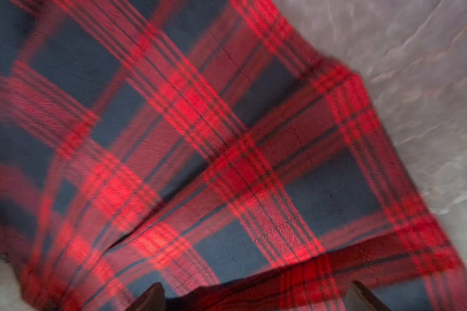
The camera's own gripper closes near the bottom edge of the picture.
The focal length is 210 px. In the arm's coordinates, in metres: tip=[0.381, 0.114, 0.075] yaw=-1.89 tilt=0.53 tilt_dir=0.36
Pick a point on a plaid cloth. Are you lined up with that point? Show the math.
Plaid cloth: pixel (180, 153)
Spot straight below the gripper: (279, 244)
Offset right in the image ≈ -0.072 m
Offset up in the image ≈ 0.065 m
Image right, in the arm's axes = (cos(yaw), sin(yaw)) = (cos(-1.89), sin(-1.89)) = (-0.314, -0.949)
Image up, in the arm's axes = (-sin(yaw), cos(yaw)) = (0.949, -0.314)
Move = offset right × image right + offset up × image up = -0.072 × (-0.314, -0.949) + 0.065 × (0.949, -0.314) = (0.084, 0.048) m
Target = tip + move = (0.381, 0.114) + (0.084, 0.048) = (0.465, 0.162) m
Distance to move = √(0.084² + 0.048²) = 0.097 m
Lined up (within 0.02 m)? 0.097 ≥ 0.02, so no
